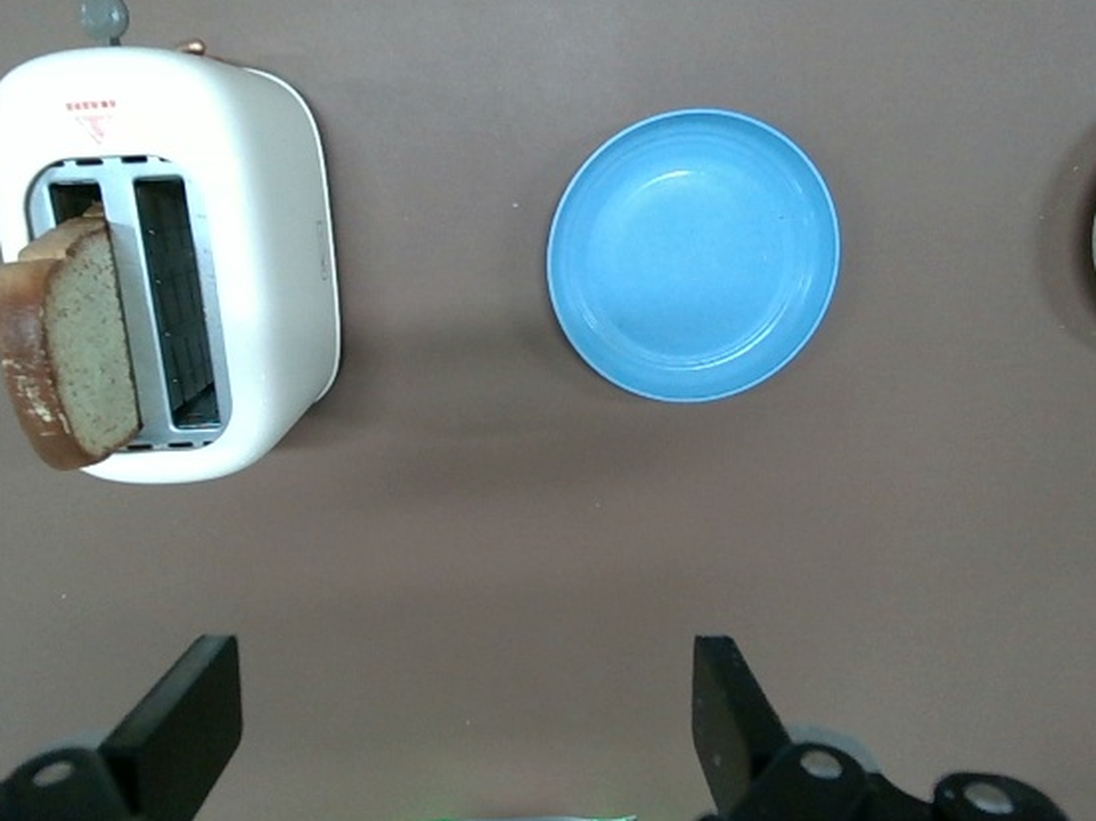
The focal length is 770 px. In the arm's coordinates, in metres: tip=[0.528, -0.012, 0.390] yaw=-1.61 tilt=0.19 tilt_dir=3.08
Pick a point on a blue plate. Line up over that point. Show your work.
Blue plate: pixel (695, 231)
Spot straight below the gripper: (504, 293)
Offset right in the picture: about 0.132 m
Offset up in the picture: about 0.041 m
Picture right, in the arm's axes = (cos(yaw), sin(yaw)) = (cos(-1.61), sin(-1.61)) = (-0.039, -0.999)
Picture up, in the arm's axes = (-sin(yaw), cos(yaw)) = (0.999, -0.039)
Move = offset right * picture right + offset up * picture up = 0.132 * (-0.039, -0.999) + 0.041 * (0.999, -0.039) = (0.036, -0.133) m
Goal = tip + move = (0.528, -0.012) + (0.036, -0.133) = (0.564, -0.145) m
Distance to move = sqrt(0.036^2 + (-0.133)^2) = 0.138 m
Lined up before moving (within 0.02 m)? 0.138 >= 0.02, so no
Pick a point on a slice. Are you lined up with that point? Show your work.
Slice: pixel (58, 303)
Spot straight below the gripper: (504, 293)
Offset right in the picture: about -0.188 m
Offset up in the picture: about 0.042 m
Picture right, in the arm's axes = (cos(yaw), sin(yaw)) = (cos(-1.61), sin(-1.61)) = (-0.039, -0.999)
Picture up, in the arm's axes = (-sin(yaw), cos(yaw)) = (0.999, -0.039)
Move = offset right * picture right + offset up * picture up = -0.188 * (-0.039, -0.999) + 0.042 * (0.999, -0.039) = (0.049, 0.186) m
Goal = tip + move = (0.528, -0.012) + (0.049, 0.186) = (0.577, 0.174) m
Distance to move = sqrt(0.049^2 + 0.186^2) = 0.192 m
Lined up (within 0.02 m)? 0.192 >= 0.02, so no
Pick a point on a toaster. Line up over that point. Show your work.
Toaster: pixel (195, 148)
Spot straight below the gripper: (504, 293)
Offset right in the picture: about -0.143 m
Offset up in the picture: about 0.104 m
Picture right, in the arm's axes = (cos(yaw), sin(yaw)) = (cos(-1.61), sin(-1.61)) = (-0.039, -0.999)
Picture up, in the arm's axes = (-sin(yaw), cos(yaw)) = (0.999, -0.039)
Move = offset right * picture right + offset up * picture up = -0.143 * (-0.039, -0.999) + 0.104 * (0.999, -0.039) = (0.109, 0.139) m
Goal = tip + move = (0.528, -0.012) + (0.109, 0.139) = (0.637, 0.127) m
Distance to move = sqrt(0.109^2 + 0.139^2) = 0.177 m
Lined up before moving (within 0.02 m)? 0.177 >= 0.02, so no
